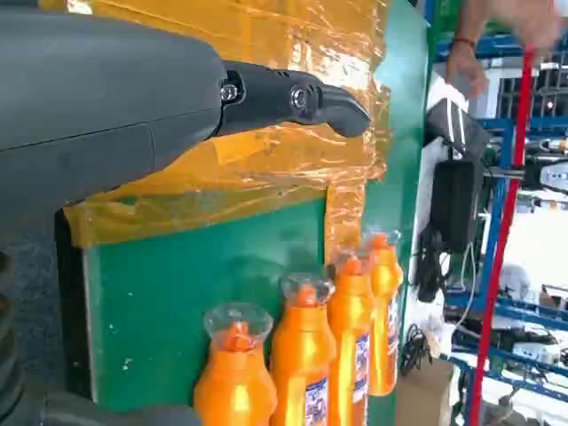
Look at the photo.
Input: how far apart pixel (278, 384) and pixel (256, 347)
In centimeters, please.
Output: Approximately 10.3 cm.
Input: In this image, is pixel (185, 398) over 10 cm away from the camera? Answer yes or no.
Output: Yes.
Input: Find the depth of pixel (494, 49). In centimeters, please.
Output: It's about 221.0 cm away.
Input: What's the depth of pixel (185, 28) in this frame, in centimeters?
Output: It's about 28.1 cm away.
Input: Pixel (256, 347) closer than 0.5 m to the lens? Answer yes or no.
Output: Yes.
